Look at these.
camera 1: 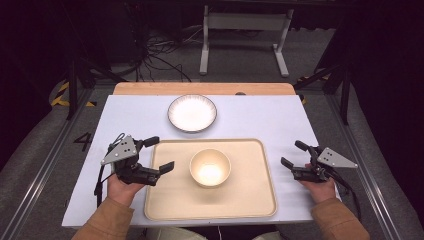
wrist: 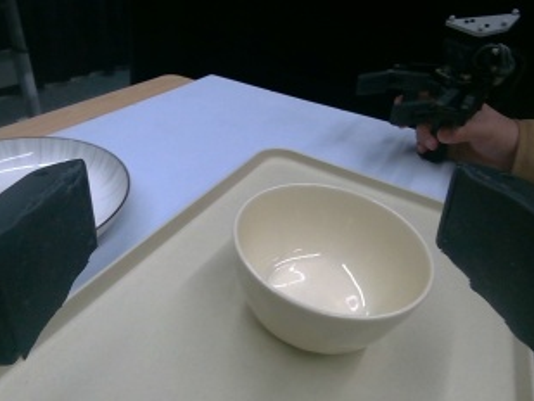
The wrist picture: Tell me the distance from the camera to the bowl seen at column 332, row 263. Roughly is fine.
288 millimeters from the camera.
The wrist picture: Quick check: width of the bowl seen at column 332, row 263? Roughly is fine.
Approximately 113 millimeters.
